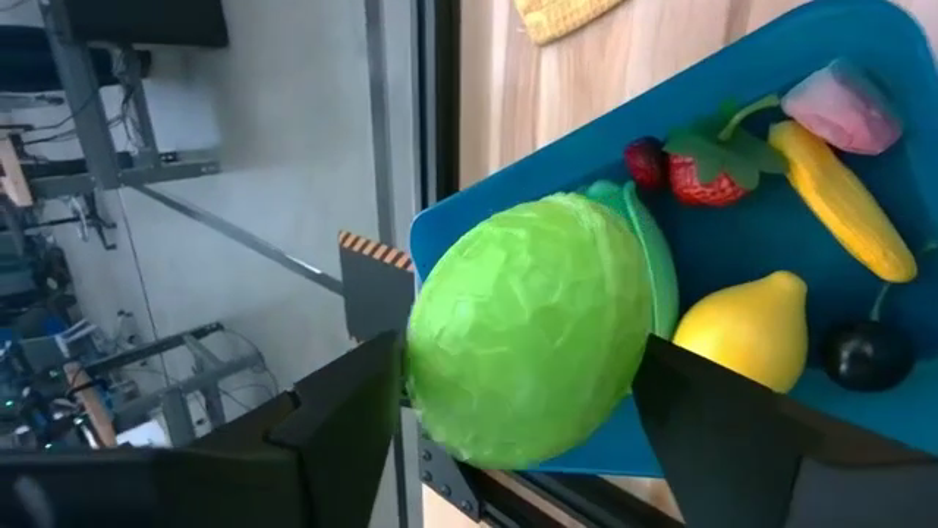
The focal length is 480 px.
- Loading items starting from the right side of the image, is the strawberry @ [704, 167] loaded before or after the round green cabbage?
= before
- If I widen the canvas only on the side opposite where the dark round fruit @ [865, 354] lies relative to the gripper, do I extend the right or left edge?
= left
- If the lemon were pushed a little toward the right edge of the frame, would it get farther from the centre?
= yes
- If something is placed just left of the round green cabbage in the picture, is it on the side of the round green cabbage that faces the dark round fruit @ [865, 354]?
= no
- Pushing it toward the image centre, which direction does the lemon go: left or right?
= left
